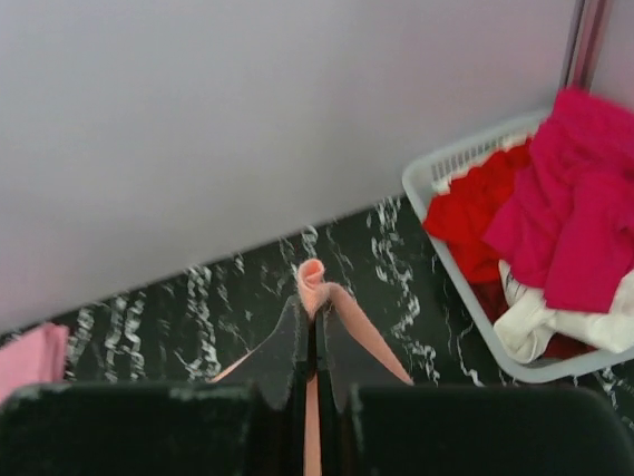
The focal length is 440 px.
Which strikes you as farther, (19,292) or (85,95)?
(19,292)

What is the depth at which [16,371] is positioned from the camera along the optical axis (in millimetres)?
749

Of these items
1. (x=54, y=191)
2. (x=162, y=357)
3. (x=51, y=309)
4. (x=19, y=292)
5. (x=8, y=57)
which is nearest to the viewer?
(x=8, y=57)

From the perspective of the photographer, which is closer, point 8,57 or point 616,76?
point 8,57

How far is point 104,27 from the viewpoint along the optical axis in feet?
1.467

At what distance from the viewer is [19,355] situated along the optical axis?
2.518 feet

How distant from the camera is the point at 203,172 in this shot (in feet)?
2.047

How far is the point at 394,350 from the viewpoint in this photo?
605 mm

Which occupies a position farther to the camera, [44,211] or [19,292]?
[19,292]

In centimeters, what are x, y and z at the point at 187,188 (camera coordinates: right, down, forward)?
(-19.0, -7.2, 64.4)

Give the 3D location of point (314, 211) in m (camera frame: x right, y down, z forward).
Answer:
(-0.004, -0.045, 0.740)

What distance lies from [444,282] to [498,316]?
0.433ft

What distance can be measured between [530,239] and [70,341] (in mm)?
776

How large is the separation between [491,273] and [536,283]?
0.071 m

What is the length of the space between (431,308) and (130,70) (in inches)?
19.21

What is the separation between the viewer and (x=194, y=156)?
59.9cm

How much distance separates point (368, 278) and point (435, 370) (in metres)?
0.174

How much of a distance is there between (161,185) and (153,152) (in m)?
0.062

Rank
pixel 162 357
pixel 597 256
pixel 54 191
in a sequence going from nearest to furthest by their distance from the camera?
pixel 597 256
pixel 54 191
pixel 162 357

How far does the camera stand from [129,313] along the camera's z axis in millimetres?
782

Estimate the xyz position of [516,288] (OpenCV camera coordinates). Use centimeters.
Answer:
(22.2, 5.6, 48.1)

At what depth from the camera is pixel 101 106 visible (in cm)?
51.4

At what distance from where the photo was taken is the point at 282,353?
0.095 meters
